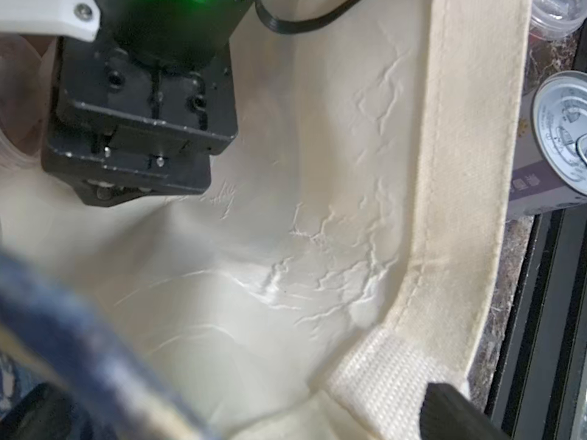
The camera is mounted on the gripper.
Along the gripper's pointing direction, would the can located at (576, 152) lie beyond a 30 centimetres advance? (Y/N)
N
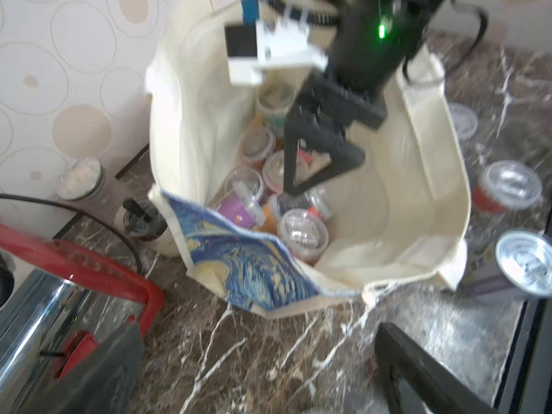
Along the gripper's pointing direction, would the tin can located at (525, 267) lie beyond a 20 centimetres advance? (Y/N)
N
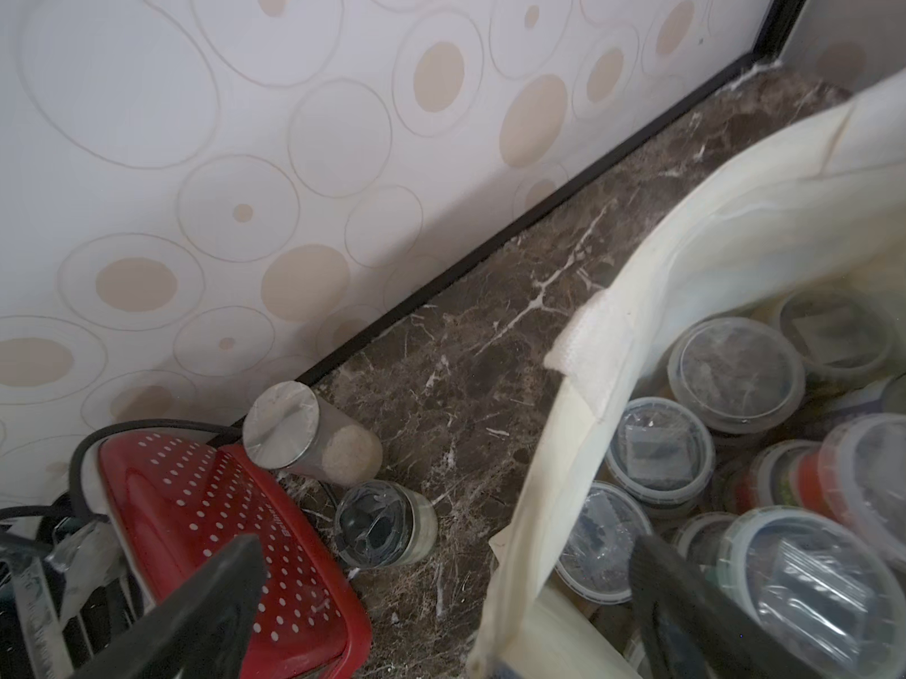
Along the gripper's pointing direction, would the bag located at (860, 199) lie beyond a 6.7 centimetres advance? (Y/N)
Y
